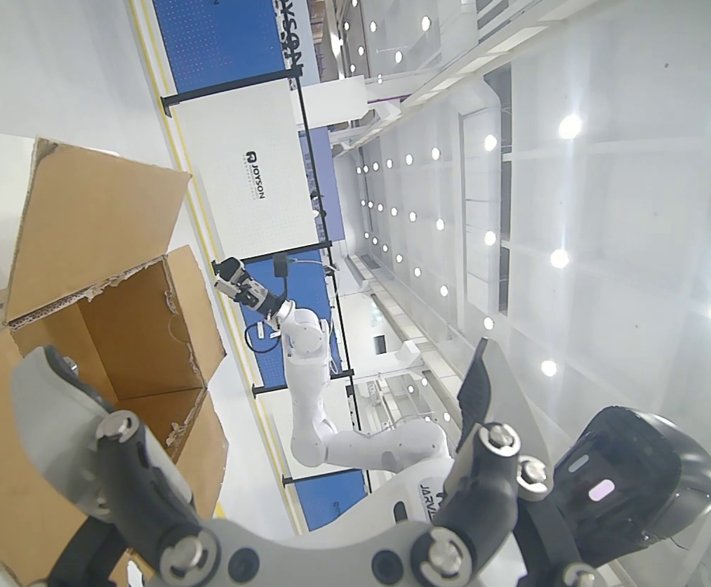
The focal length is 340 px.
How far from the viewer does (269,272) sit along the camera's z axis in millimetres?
3198

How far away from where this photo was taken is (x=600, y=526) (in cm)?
45.8

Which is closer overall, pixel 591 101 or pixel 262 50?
pixel 262 50

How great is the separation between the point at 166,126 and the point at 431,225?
247.48 inches

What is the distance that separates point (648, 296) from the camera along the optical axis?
4474 mm

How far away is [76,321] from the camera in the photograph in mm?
446

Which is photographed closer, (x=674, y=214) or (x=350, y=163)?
(x=674, y=214)

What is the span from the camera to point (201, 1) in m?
2.516

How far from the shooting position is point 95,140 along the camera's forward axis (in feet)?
5.165

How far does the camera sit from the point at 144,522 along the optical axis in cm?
6.1

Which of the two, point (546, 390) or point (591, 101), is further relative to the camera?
point (546, 390)

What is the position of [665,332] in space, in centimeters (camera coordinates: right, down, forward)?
(385.9, 47.8, 434.8)

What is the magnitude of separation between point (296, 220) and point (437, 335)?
19.779 feet

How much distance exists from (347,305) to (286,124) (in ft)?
18.535

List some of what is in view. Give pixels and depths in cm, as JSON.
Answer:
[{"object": "box", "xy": [100, 234], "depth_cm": 25.2}]

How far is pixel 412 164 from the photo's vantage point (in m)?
8.169

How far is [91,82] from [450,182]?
6582mm

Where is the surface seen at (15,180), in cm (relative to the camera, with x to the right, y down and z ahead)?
(-43.9, -15.2, 38.6)
